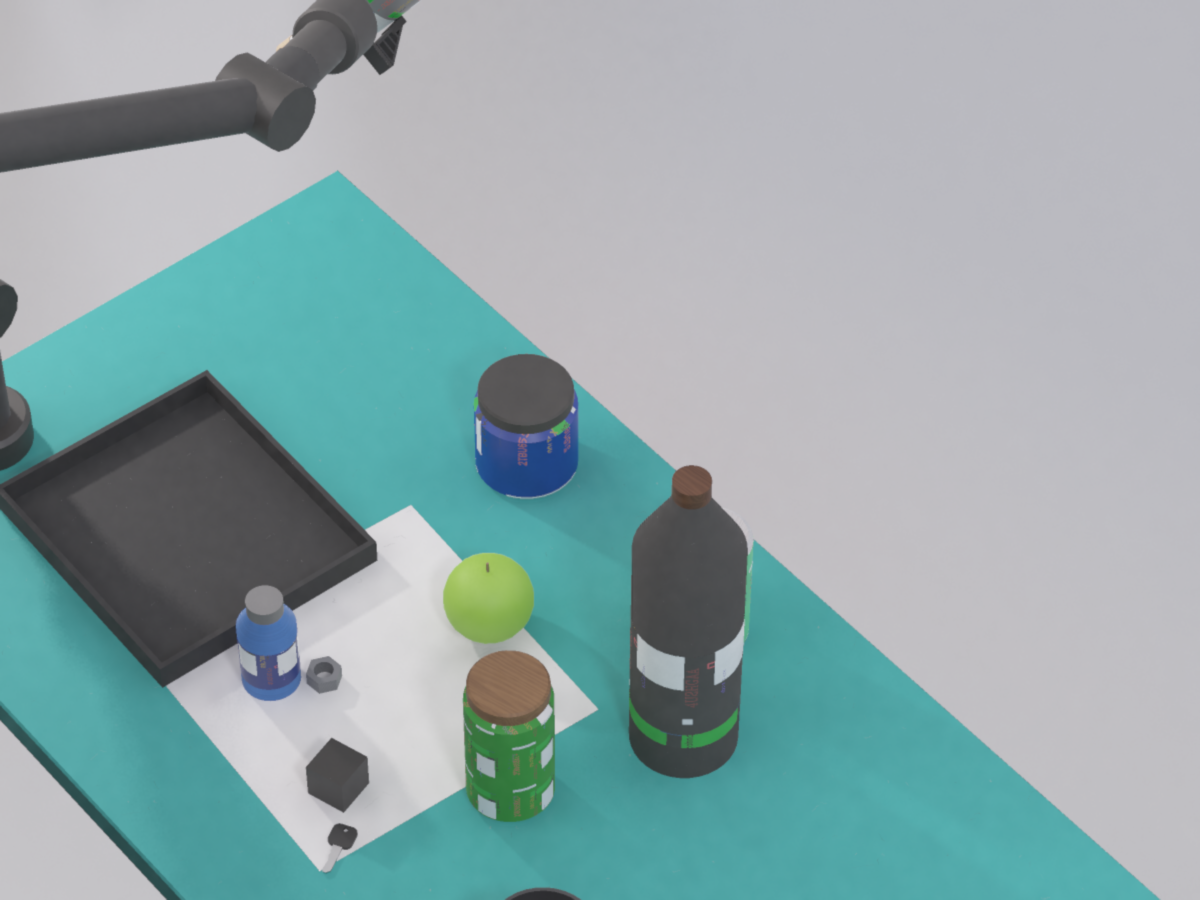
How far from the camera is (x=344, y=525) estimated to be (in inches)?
128.21

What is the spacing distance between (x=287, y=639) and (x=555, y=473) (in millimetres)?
300

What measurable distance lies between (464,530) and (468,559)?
10.3 centimetres

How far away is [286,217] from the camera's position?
351.1 cm

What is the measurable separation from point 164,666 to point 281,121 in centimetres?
46.3

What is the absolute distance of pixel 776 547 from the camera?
14.594 ft

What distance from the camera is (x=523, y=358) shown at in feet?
10.721

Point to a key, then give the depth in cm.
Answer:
(339, 843), 305.4 cm

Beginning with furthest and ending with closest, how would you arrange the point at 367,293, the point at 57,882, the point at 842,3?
the point at 842,3 > the point at 57,882 > the point at 367,293

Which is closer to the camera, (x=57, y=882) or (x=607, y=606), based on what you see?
(x=607, y=606)

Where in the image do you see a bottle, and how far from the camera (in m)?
(268, 645), 3.098 m

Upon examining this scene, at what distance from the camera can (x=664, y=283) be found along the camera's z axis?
4.721 metres

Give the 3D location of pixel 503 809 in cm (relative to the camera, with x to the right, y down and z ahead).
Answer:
(-7.5, 28.1, 305.3)

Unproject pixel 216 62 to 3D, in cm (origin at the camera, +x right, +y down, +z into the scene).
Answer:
(-48.8, -49.3, 497.4)

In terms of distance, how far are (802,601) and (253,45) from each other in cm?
198.2

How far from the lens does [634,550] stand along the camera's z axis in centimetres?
295.0

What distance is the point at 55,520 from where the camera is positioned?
3271 millimetres

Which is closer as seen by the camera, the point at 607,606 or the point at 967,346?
the point at 607,606

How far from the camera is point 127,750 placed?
3.118 meters
